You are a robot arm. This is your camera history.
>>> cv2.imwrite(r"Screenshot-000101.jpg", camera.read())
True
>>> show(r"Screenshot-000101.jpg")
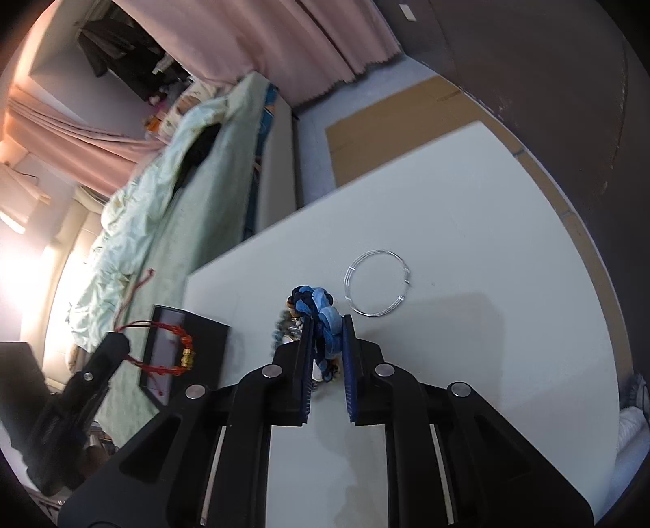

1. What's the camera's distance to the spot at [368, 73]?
about 127.7 centimeters
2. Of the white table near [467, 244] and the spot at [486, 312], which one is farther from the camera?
the white table near [467, 244]
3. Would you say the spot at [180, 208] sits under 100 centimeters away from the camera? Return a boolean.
true
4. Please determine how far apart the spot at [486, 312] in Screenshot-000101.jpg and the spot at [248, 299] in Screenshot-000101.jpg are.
about 22.7 centimeters
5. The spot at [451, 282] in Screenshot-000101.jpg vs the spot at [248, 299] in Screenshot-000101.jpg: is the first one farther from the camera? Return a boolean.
false
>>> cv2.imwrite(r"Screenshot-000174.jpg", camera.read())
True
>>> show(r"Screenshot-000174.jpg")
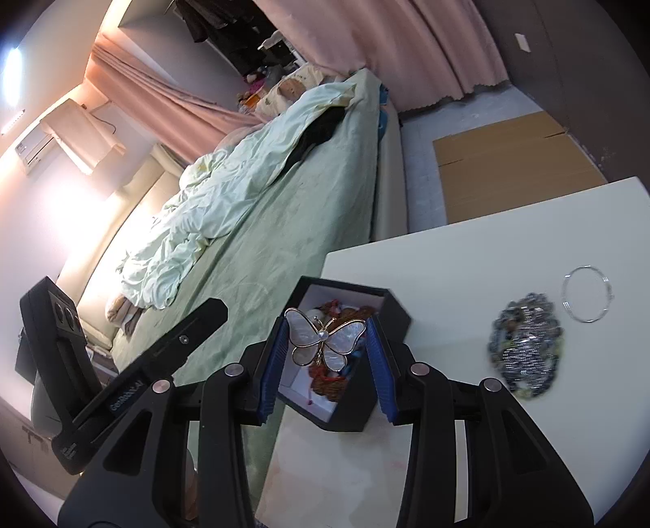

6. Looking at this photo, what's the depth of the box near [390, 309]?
about 19.0 centimeters
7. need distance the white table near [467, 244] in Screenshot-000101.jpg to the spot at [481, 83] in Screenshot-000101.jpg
about 89.4 centimeters
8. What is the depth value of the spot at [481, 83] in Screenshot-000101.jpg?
about 59.5 centimeters
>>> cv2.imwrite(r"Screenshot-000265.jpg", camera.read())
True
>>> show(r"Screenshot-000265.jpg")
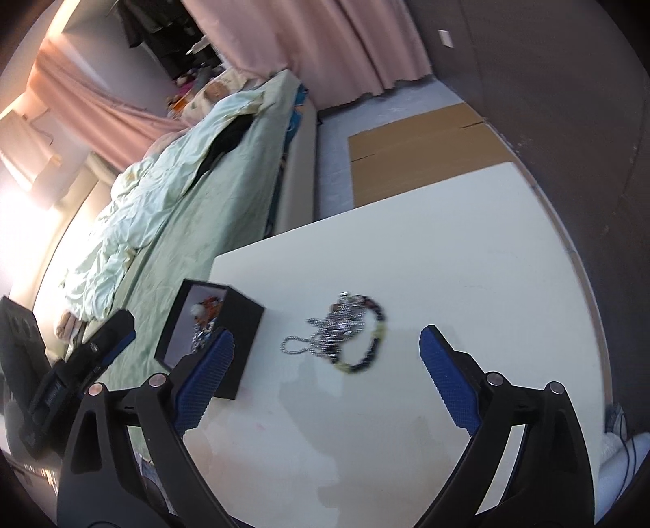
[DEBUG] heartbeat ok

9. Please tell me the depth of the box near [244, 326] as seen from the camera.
about 25.7 centimeters
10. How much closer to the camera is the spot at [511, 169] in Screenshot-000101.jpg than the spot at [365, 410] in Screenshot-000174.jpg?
3.4 centimeters
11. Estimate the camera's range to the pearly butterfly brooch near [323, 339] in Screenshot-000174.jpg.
about 13.2 centimeters
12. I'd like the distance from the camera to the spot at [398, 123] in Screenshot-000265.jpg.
about 112.2 centimeters
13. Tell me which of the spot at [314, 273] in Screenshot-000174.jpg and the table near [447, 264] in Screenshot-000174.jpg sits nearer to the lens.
the table near [447, 264] in Screenshot-000174.jpg
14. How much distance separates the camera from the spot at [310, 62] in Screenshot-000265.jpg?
about 115.1 centimeters
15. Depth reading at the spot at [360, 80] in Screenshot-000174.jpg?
about 99.1 centimeters
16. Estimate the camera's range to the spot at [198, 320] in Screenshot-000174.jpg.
about 13.5 centimeters
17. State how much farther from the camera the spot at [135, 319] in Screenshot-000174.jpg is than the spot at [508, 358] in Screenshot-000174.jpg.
about 88.1 centimeters
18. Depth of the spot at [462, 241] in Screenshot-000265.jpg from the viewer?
about 20.8 centimeters
